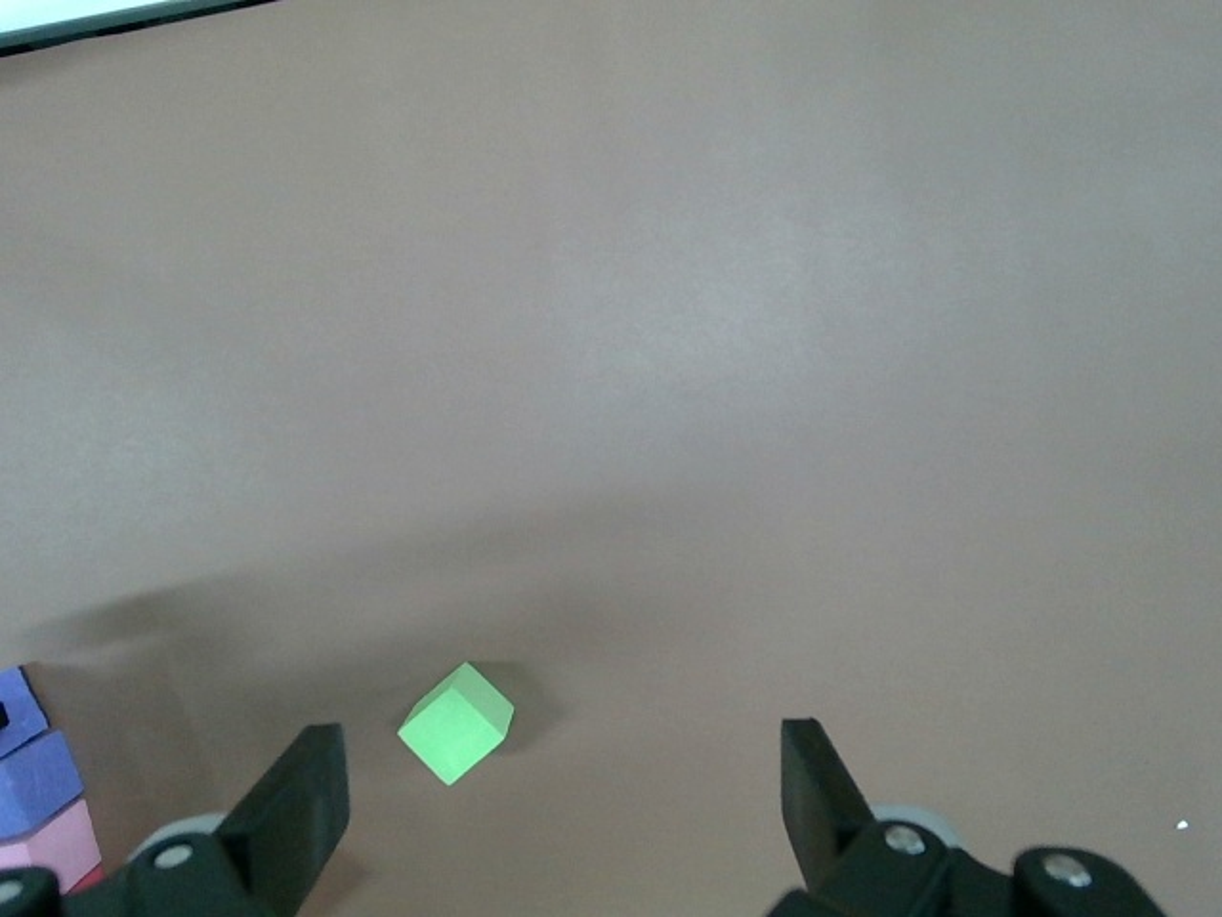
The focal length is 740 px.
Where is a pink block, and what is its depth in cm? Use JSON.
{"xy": [62, 845], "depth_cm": 60.7}
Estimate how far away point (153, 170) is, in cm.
59.6
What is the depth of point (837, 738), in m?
0.632
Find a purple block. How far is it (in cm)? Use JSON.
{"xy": [39, 780], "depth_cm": 60.1}
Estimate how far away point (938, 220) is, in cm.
59.4
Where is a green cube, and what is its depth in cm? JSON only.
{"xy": [455, 723], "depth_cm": 57.1}
